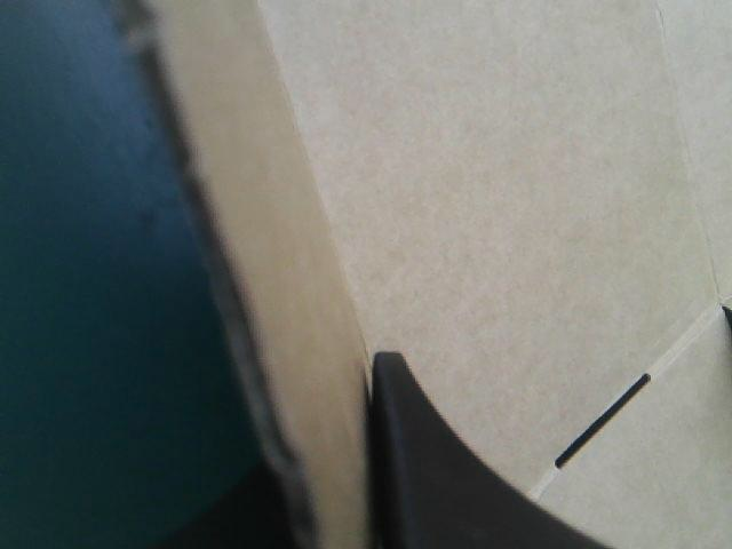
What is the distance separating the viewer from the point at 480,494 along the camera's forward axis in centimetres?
6.9

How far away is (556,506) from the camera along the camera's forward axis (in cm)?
23.0

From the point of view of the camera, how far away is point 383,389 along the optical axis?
9.9cm

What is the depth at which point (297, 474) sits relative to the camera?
74 mm

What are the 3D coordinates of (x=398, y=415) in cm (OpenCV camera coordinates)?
(0.6, 2.7, 9.0)

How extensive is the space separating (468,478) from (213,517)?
0.103 feet

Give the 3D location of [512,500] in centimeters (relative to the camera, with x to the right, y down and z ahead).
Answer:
(1.8, 3.0, 6.7)

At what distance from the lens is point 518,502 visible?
67mm

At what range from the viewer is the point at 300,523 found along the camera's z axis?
0.205 feet

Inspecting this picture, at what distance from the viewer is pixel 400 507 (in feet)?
0.22

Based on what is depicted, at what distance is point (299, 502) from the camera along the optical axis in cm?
6.7

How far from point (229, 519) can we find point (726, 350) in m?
0.27

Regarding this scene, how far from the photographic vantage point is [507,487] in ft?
0.23

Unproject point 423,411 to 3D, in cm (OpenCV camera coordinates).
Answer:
(1.0, 2.7, 9.1)
